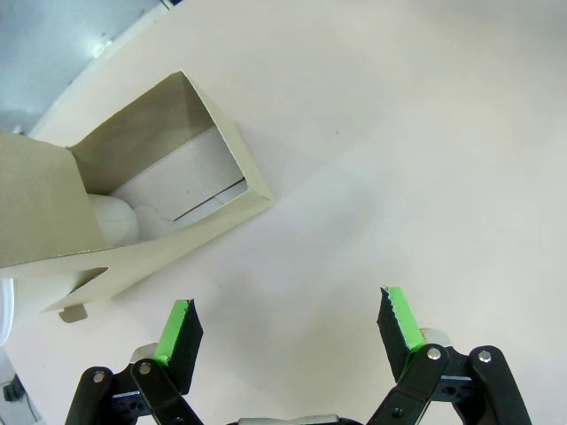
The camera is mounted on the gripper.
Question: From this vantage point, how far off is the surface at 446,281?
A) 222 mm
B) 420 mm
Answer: A

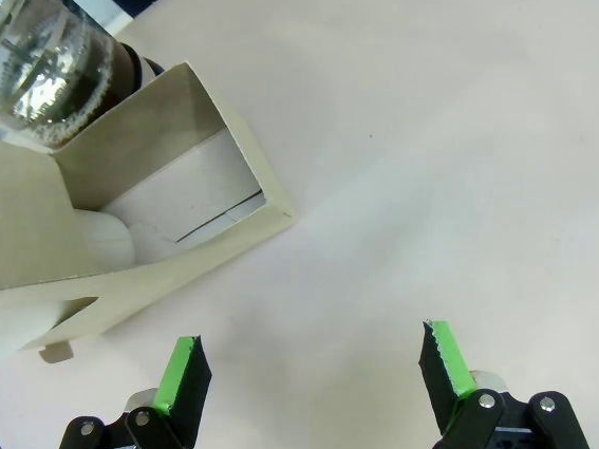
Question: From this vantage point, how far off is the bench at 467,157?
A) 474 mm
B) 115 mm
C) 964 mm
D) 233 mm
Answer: D

